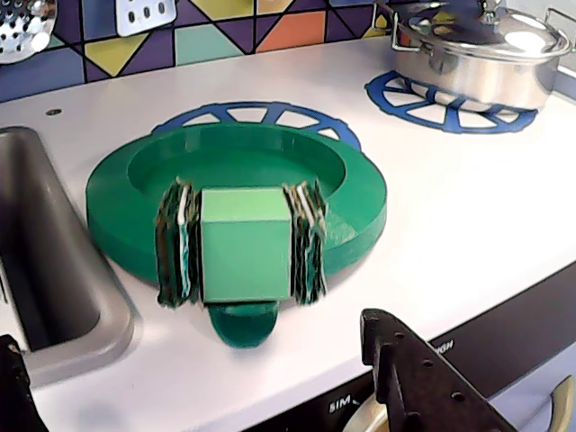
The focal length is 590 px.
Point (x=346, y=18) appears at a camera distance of 43.4 centimetres.
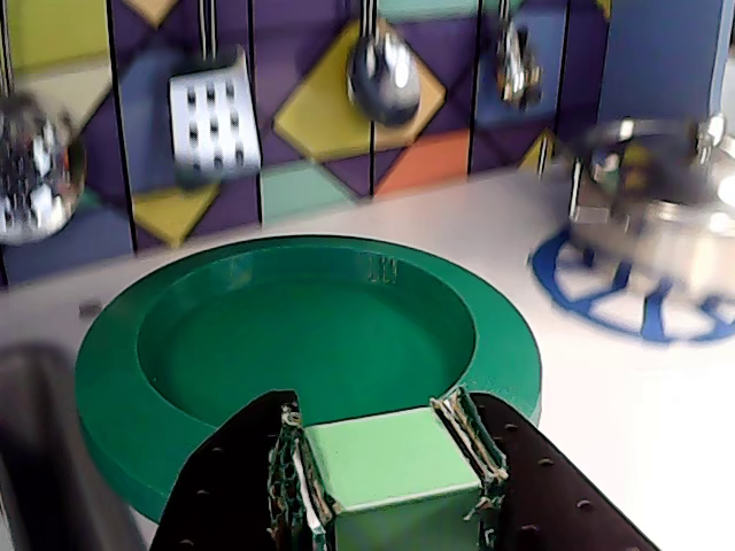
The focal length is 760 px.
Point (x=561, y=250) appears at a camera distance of 33.2 centimetres.
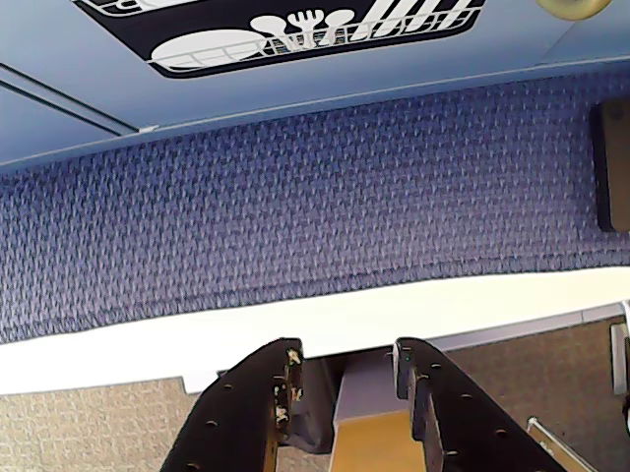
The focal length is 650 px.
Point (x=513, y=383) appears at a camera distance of 109.0 centimetres.
